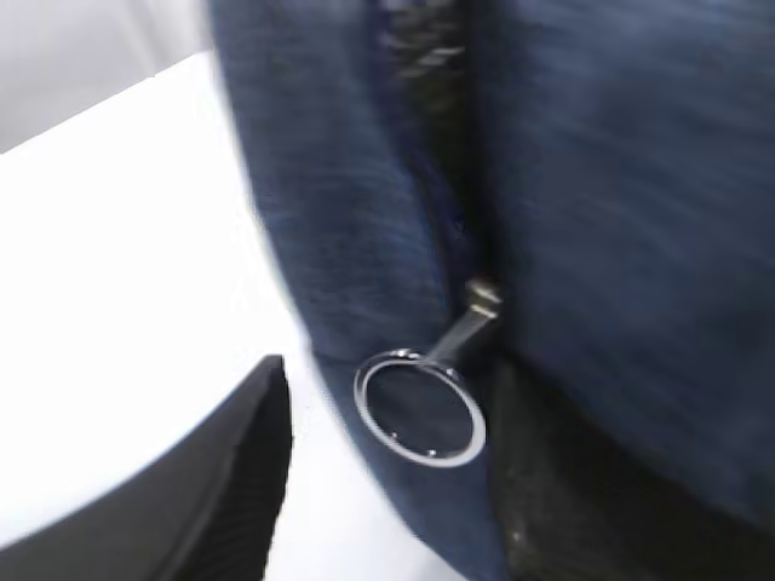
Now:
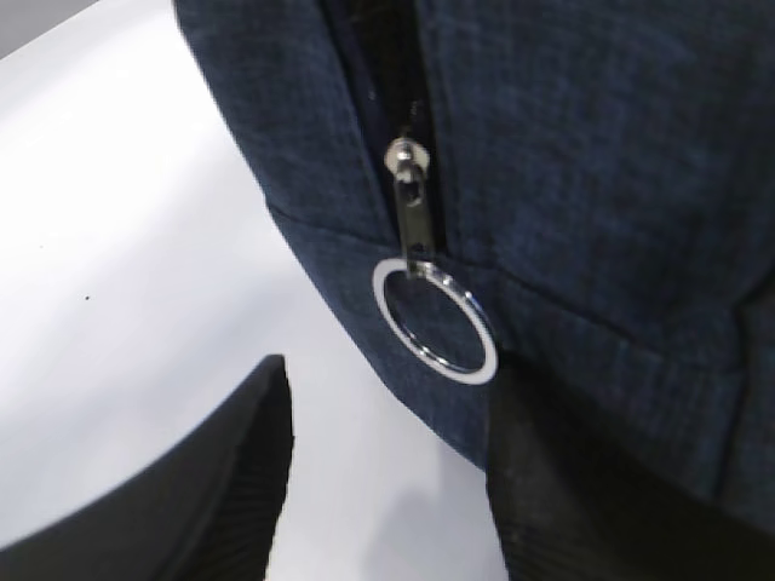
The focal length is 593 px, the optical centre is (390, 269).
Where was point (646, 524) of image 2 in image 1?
on the gripper
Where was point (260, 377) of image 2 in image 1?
on the gripper
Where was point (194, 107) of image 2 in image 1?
[227, 192]
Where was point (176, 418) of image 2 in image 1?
hidden
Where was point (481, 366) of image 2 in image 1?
moved
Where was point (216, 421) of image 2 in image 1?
on the gripper
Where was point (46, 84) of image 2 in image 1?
[86, 161]
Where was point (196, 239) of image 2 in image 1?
[223, 320]
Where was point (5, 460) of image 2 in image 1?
[23, 532]
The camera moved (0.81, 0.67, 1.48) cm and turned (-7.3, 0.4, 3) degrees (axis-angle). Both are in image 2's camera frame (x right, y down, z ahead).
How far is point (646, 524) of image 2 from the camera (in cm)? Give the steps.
Match in image 1: it moves with the camera, so can't triangulate
Depth by eye ≈ 6.5 cm
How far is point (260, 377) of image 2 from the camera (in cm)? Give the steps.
Match in image 1: it moves with the camera, so can't triangulate
Depth by eye ≈ 10.3 cm
